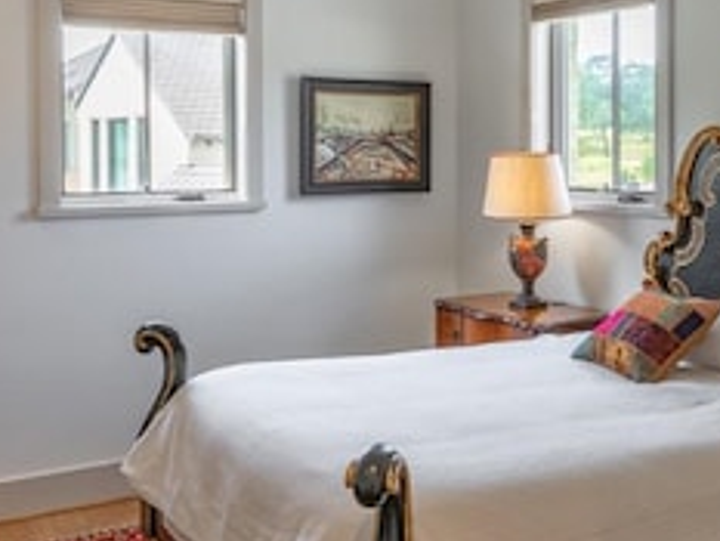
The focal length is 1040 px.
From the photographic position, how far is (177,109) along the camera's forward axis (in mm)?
4805

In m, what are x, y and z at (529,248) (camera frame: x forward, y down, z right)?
(4.41, -0.09, 0.73)

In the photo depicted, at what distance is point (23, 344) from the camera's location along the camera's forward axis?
4.43m

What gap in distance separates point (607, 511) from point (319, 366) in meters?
1.29

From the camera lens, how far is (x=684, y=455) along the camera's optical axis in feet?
7.56

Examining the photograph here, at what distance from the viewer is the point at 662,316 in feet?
10.6

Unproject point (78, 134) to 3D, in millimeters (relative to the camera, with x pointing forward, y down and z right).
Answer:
(4623, -588, -1191)

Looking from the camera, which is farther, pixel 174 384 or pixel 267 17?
pixel 267 17

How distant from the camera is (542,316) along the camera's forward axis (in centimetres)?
423

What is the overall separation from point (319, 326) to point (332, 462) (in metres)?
2.84

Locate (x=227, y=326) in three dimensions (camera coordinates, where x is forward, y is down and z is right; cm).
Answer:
(484, 25, -59)

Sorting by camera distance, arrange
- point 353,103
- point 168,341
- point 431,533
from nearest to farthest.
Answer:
point 431,533 → point 168,341 → point 353,103

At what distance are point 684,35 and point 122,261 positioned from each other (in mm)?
2504

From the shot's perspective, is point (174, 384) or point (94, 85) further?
point (94, 85)

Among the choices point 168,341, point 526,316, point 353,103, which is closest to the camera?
point 168,341

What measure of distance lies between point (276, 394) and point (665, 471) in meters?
1.08

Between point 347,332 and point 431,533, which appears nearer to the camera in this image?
point 431,533

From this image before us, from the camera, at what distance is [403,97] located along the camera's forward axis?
517 centimetres

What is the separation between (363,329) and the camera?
17.1ft

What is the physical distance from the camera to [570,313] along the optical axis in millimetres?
4299

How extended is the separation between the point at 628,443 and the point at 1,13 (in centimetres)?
313

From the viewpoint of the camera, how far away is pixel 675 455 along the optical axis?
90.4 inches

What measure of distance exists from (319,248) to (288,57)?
91 centimetres
